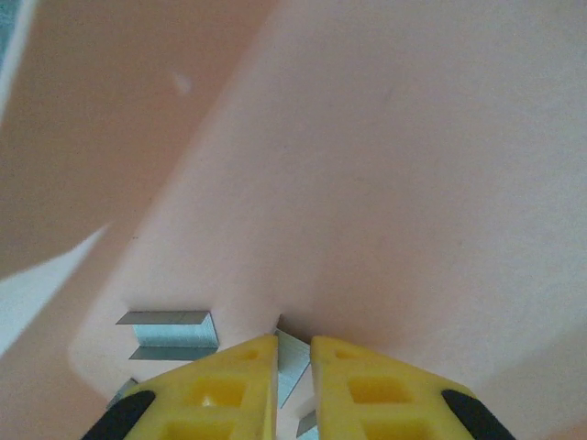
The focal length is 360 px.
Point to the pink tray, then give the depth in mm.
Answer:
(413, 183), 73 mm

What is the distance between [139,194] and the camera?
0.086 metres

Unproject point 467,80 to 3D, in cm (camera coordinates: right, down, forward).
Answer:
(3.1, -2.5, 6.4)

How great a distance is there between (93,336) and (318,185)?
87 mm

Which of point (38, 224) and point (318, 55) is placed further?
point (38, 224)

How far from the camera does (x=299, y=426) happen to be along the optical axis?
0.351 feet

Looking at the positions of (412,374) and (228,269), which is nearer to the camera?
(412,374)

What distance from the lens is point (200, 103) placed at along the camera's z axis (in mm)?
75

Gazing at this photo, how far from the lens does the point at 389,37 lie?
0.210 ft

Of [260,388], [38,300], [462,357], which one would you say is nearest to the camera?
[260,388]

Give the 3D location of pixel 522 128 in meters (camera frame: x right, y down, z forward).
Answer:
(0.042, -0.016, 0.066)

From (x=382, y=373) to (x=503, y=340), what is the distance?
0.034 meters

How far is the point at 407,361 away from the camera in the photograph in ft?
0.295

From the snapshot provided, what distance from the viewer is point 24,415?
13.6cm

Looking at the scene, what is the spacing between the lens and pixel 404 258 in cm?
8.0

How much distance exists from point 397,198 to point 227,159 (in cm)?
3.7

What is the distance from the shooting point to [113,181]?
8.6 centimetres
